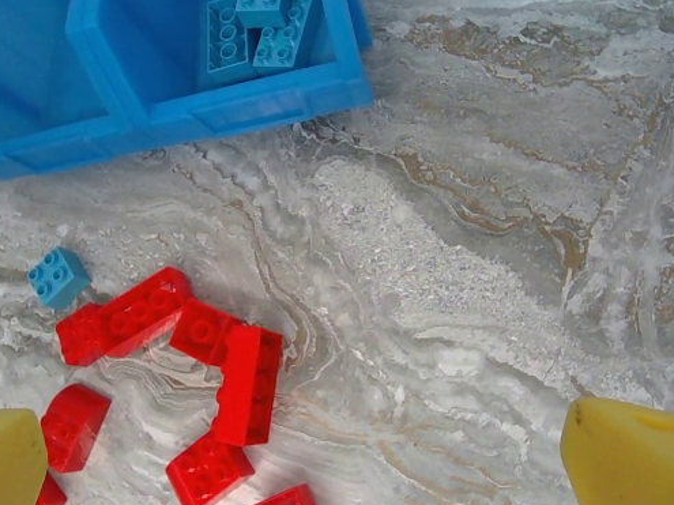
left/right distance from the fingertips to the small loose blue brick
17 centimeters left
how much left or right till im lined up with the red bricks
6 centimeters left
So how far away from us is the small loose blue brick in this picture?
~38 centimeters
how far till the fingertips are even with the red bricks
~19 centimeters
